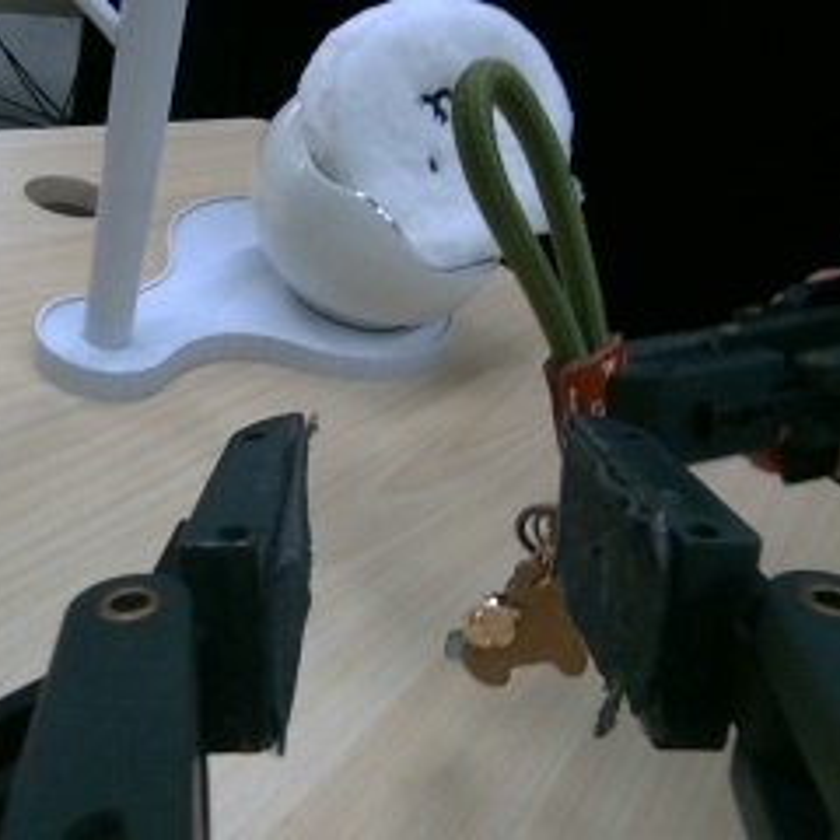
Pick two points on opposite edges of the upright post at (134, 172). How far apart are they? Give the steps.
Actual size ≈ 1.9 cm
Opposite edges: (102, 167), (157, 177)
Apparent size = √((157 − 102)² + (177 − 167)²) = 56 px
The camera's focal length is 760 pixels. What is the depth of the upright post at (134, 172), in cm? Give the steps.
Depth = focal length × actual size ÷ apparent size = 760 × 1.9 ÷ 56 = 25.8 cm
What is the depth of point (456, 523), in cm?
33.0
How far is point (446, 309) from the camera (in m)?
0.387
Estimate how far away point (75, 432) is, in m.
0.296
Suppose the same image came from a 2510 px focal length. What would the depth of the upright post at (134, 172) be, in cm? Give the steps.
Depth = focal length × actual size ÷ apparent size = 2510 × 1.9 ÷ 56 = 85.2 cm
